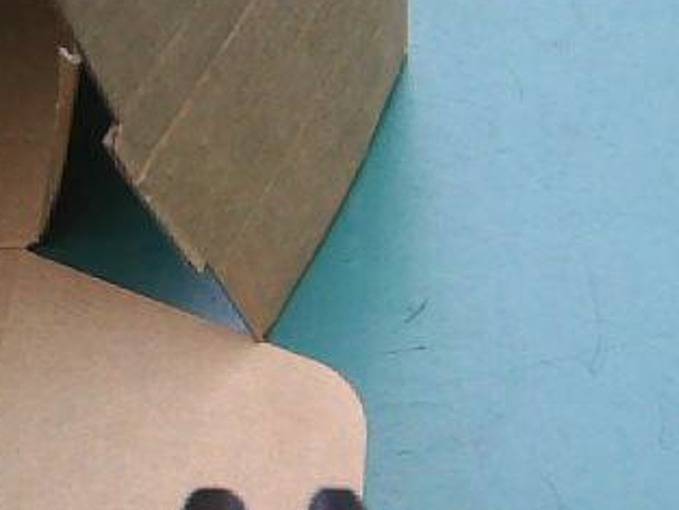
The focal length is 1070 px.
From the camera, how far is pixel (495, 142)?
Answer: 30.2 centimetres
Please compute the straight-line distance between pixel (495, 142) and pixel (456, 313).
Answer: 5.2 centimetres
In this picture, how far from the camera is pixel (63, 263)?
Answer: 29.2 centimetres
